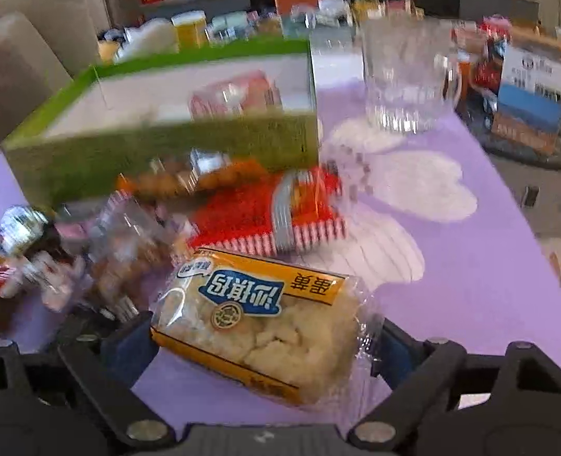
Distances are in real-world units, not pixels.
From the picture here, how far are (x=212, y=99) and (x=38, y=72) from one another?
407 mm

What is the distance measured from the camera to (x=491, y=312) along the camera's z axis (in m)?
0.198

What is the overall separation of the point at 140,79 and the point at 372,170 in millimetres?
308

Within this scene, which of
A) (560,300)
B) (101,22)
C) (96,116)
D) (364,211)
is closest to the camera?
(560,300)

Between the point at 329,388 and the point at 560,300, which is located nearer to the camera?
the point at 329,388

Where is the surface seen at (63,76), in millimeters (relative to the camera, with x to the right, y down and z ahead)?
(-379, -269, 571)

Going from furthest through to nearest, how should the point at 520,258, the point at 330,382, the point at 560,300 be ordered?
1. the point at 520,258
2. the point at 560,300
3. the point at 330,382

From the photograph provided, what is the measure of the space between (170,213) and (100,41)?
1519 millimetres

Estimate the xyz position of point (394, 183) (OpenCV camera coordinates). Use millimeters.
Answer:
(89, -34, 293)

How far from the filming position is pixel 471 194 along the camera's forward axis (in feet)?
0.909

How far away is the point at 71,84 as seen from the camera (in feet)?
1.248

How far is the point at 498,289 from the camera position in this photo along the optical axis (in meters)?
0.210

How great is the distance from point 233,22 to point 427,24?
836mm

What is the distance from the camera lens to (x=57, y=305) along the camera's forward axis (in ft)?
0.704

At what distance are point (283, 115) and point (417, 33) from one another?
183mm

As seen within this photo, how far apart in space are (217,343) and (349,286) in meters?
0.043

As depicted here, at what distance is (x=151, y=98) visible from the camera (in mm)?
447

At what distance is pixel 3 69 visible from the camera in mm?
445

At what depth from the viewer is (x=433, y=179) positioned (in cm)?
29.4

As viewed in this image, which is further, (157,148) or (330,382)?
(157,148)

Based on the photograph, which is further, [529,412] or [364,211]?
[364,211]

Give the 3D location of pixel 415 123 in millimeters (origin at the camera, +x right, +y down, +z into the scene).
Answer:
(128, -99, 343)

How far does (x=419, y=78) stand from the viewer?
1.023 feet
